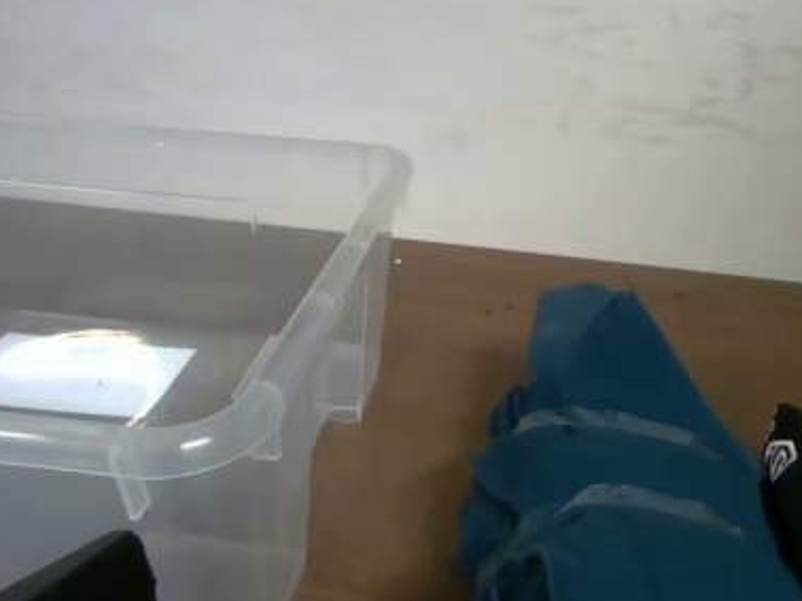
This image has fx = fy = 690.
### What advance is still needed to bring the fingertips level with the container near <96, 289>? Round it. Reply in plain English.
Roughly 14 inches.

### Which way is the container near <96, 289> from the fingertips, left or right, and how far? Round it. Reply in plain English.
Something like 10 inches left.

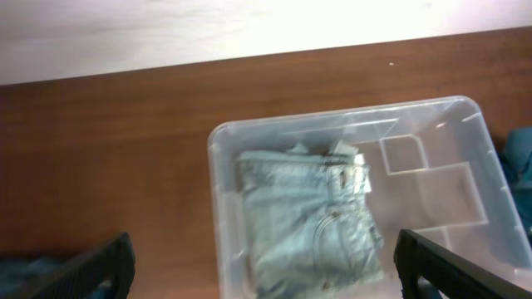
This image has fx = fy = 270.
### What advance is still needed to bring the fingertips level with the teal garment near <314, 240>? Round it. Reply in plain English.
Roughly 10 inches.

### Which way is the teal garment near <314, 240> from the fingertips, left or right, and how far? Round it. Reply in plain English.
Something like 3 inches right.

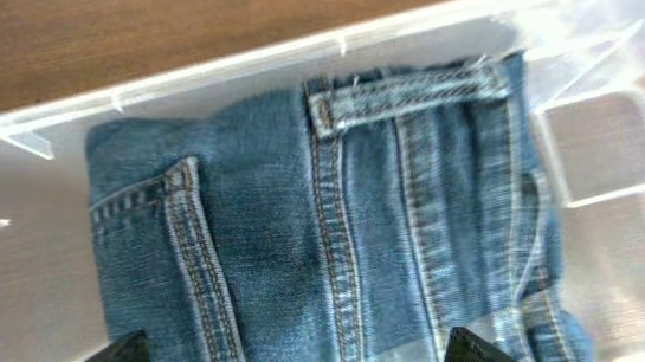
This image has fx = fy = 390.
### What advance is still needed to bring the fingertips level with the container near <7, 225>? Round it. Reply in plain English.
Roughly 7 inches.

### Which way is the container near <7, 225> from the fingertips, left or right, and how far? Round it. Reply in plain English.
Something like 8 inches left.

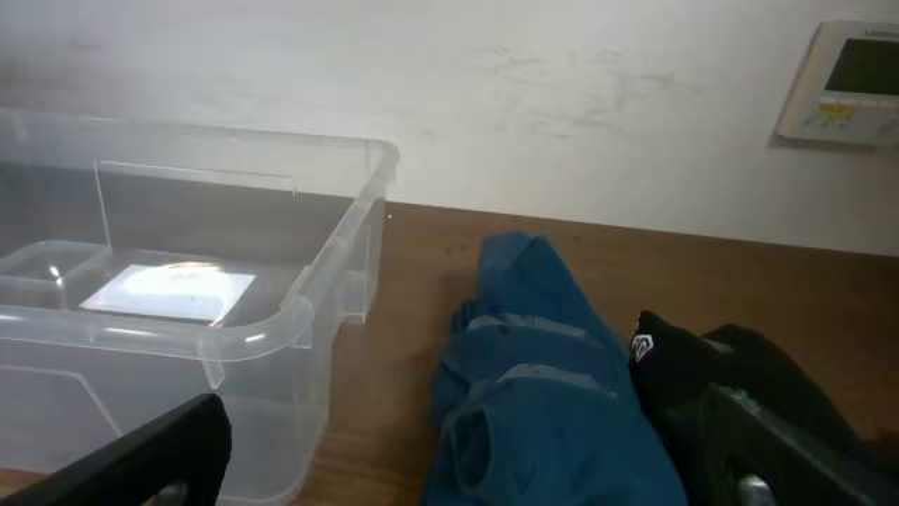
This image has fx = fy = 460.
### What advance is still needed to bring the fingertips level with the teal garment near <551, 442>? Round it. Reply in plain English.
Roughly 3 inches.

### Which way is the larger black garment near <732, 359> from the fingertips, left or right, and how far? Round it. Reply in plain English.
Something like 8 inches right.

